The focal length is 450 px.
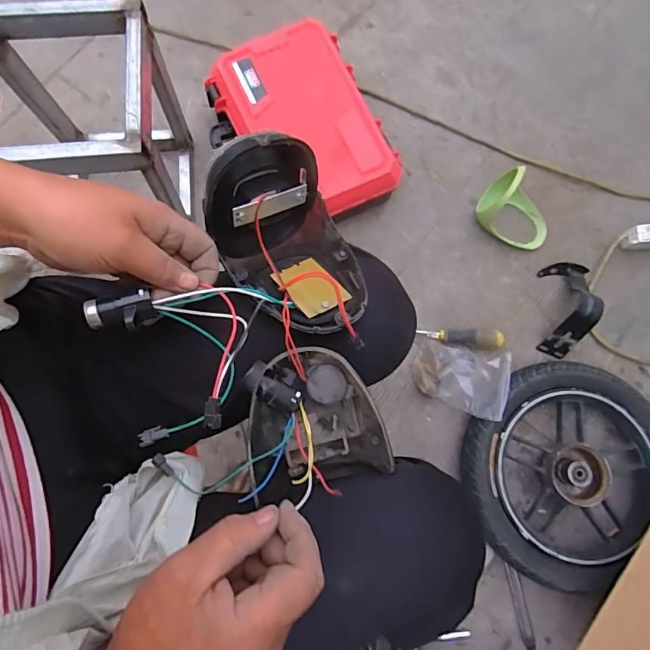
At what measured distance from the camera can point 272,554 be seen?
26.8cm

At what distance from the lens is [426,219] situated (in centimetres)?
89.1

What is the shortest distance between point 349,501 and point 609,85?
43.02 inches

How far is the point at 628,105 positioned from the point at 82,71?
118.8 centimetres

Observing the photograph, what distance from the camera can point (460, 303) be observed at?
2.907ft

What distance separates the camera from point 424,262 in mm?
893

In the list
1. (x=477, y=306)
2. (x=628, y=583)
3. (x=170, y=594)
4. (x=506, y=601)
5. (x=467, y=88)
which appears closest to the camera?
(x=170, y=594)

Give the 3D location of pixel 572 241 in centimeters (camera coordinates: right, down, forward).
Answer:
(48.2, -16.4, 90.5)

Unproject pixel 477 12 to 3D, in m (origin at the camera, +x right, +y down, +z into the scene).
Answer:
(0.356, -0.731, 1.064)

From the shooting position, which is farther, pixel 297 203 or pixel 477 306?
pixel 477 306

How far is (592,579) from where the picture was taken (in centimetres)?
72.6

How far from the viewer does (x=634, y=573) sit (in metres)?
0.67

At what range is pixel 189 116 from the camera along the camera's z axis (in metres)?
0.94

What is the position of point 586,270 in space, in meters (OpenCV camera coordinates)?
(0.498, -0.105, 0.887)

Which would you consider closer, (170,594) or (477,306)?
(170,594)

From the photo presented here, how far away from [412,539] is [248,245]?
26.8cm

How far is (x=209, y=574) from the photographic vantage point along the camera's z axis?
24.3 cm

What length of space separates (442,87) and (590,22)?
359 mm

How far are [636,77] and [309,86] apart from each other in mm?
743

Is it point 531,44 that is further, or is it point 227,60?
point 531,44

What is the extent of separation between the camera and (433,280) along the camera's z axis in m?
0.89

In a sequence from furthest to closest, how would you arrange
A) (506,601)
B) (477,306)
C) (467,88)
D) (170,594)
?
1. (467,88)
2. (477,306)
3. (506,601)
4. (170,594)

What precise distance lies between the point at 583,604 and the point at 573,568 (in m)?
0.10
